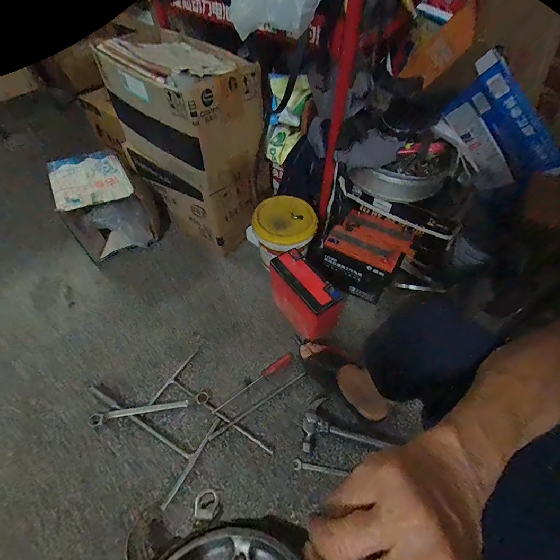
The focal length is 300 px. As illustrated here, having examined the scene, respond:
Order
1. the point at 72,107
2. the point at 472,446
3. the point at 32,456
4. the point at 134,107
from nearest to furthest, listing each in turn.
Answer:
the point at 472,446 → the point at 32,456 → the point at 134,107 → the point at 72,107

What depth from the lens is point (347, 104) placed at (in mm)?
668

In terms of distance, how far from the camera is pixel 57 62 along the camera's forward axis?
1.398 meters

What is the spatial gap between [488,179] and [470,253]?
0.201m

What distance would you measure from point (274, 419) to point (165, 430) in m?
0.236

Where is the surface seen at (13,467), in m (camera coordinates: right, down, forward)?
(-0.542, 0.382, 0.613)

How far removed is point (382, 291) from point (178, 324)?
0.560m

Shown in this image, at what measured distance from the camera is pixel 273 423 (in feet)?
2.197

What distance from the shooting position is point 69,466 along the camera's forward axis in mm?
616

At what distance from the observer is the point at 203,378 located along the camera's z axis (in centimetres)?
72.8

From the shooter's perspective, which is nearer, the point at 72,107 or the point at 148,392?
the point at 148,392

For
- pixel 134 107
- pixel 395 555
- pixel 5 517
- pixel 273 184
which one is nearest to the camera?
pixel 395 555

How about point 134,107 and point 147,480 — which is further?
point 134,107

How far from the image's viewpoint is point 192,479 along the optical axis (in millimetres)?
604

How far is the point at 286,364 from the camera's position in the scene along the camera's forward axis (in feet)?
2.442

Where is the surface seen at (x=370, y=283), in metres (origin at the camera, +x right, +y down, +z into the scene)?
(0.243, 0.009, 0.811)

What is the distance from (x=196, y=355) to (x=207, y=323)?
0.096 meters

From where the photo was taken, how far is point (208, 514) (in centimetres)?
24.2

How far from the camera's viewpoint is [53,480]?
1.969ft

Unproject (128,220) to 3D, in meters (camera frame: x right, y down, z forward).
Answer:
(-0.452, -0.178, 0.899)

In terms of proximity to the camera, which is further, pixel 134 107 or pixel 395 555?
pixel 134 107

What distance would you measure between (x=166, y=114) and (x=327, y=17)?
1.257ft

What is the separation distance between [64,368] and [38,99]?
1.395 metres
